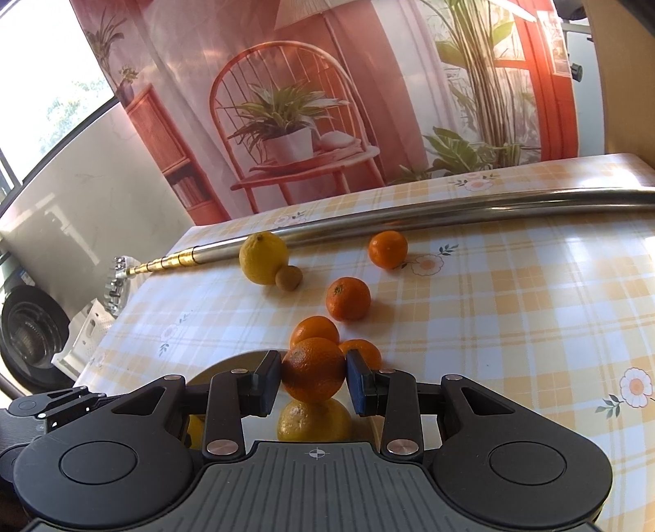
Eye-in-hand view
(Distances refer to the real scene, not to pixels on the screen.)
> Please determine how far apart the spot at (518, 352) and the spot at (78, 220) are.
Roughly 153.8 centimeters.
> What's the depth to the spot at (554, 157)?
Roughly 48.0 centimeters.
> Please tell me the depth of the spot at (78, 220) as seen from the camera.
Roughly 106.4 centimeters.
